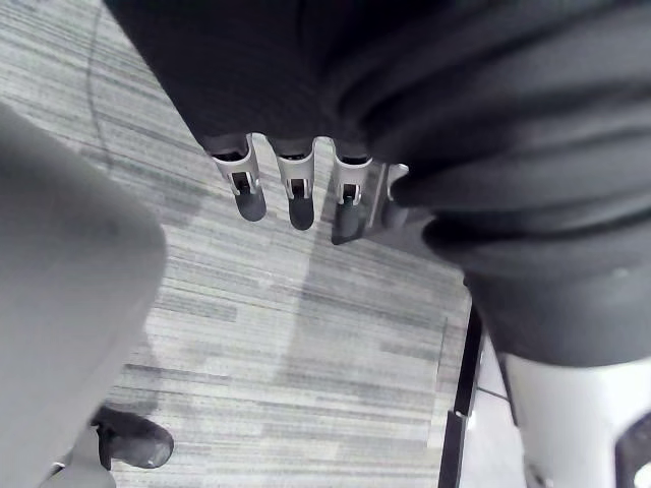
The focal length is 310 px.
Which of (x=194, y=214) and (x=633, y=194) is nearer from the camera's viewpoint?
(x=633, y=194)

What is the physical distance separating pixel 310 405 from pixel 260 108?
67.1 centimetres

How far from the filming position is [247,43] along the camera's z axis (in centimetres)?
6.5

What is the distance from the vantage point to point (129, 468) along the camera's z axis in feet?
1.716

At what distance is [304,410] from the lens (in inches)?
25.41

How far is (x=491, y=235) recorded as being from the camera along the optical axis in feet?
0.213

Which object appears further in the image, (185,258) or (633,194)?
(185,258)

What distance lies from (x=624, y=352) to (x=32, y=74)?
733 millimetres

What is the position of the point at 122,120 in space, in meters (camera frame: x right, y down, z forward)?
(-0.355, -0.227, 0.517)

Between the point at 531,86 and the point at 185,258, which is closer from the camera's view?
the point at 531,86

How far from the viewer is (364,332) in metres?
0.692

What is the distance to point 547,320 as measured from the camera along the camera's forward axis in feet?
0.209

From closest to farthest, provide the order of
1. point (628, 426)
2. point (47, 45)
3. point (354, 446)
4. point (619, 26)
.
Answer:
point (619, 26), point (628, 426), point (47, 45), point (354, 446)

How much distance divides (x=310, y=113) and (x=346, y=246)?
60.8 centimetres

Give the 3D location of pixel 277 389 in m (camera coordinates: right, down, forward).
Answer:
(-0.113, 0.272, 0.621)

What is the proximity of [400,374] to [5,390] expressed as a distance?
628 mm

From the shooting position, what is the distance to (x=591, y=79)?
4.5cm

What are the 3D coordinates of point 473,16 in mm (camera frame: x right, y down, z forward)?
(21, -35, 45)

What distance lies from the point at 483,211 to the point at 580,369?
39mm

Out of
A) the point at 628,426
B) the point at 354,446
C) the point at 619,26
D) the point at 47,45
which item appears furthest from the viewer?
the point at 354,446

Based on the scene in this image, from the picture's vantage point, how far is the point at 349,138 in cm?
8.9

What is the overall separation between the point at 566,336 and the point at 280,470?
71.4 cm

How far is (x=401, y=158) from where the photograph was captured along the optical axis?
7.2 centimetres
